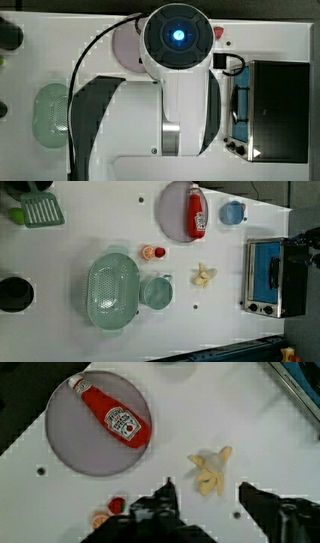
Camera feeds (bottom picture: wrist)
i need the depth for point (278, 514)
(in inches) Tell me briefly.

Measured from the camera, point (278, 514) is 4.9 in away.

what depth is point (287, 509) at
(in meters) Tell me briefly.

The distance from the camera to point (287, 509) is 0.120 m.

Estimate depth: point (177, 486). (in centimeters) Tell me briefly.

The distance from the camera to point (177, 486) is 56.6 cm.

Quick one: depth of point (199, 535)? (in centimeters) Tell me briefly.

Point (199, 535) sits 8.5 cm from the camera.

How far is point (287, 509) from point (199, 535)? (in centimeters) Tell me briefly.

The real-world distance between point (287, 509) and point (199, 535) is approximately 6.2 cm.

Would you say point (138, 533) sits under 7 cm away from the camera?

No.

